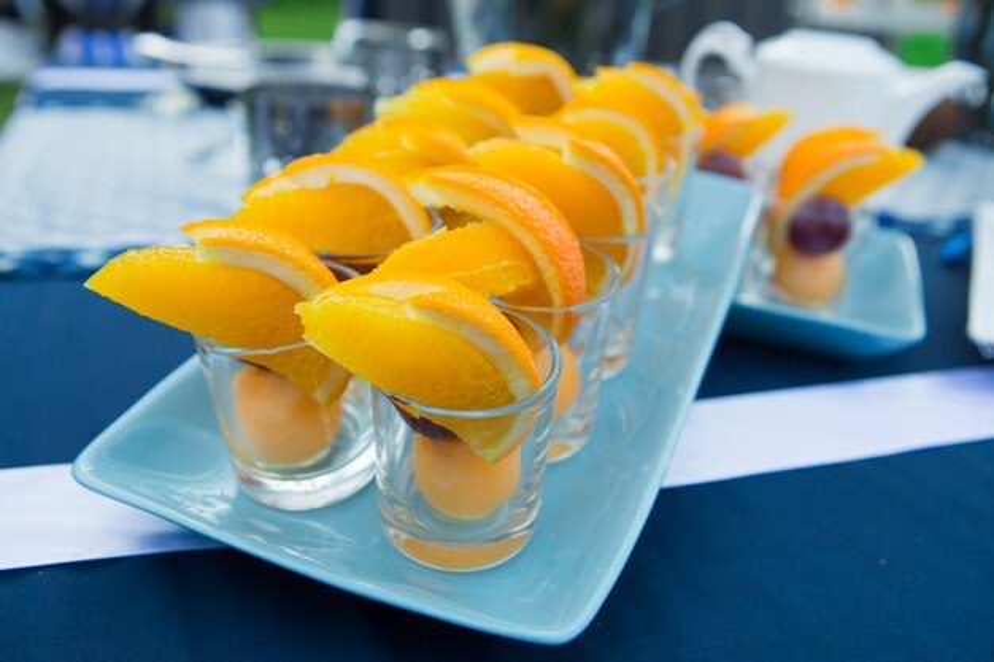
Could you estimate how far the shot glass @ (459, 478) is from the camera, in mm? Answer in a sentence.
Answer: The camera sees the shot glass @ (459, 478) at a depth of 321 mm.
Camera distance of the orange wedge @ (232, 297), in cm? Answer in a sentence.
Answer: Measured from the camera, the orange wedge @ (232, 297) is 31.5 cm away.
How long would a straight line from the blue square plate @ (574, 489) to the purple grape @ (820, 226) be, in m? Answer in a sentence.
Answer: The distance from the blue square plate @ (574, 489) to the purple grape @ (820, 226) is 0.191 m.
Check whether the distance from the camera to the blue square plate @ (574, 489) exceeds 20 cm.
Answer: Yes
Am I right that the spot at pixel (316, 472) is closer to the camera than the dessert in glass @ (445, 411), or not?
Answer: No
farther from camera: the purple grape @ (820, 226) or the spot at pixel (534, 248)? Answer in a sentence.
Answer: Given the purple grape @ (820, 226) and the spot at pixel (534, 248), the farther one from the lens is the purple grape @ (820, 226).
